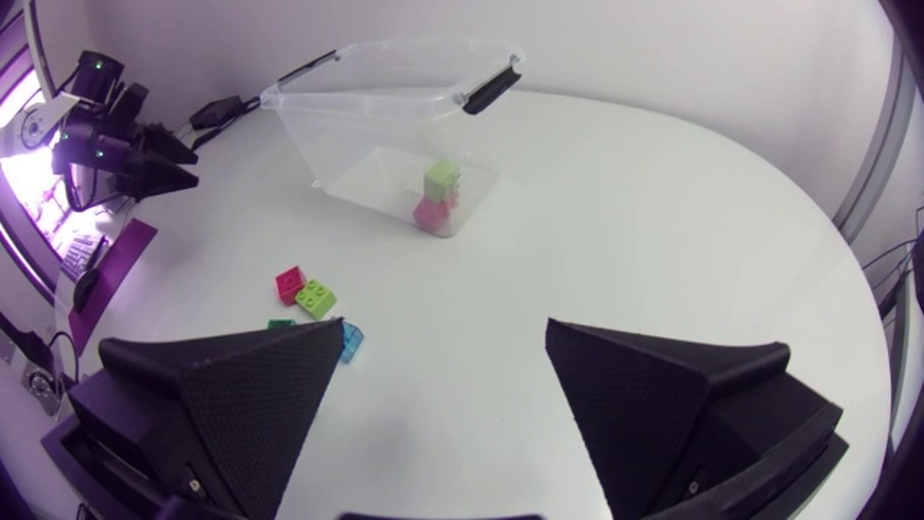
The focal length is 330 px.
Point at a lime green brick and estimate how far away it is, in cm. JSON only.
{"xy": [441, 179], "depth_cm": 30.4}
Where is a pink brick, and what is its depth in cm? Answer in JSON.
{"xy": [290, 280], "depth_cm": 33.8}
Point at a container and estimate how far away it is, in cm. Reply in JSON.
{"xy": [373, 106], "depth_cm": 24.3}
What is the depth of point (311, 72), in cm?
38.3
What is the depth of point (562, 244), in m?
0.35
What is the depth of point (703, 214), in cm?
34.5
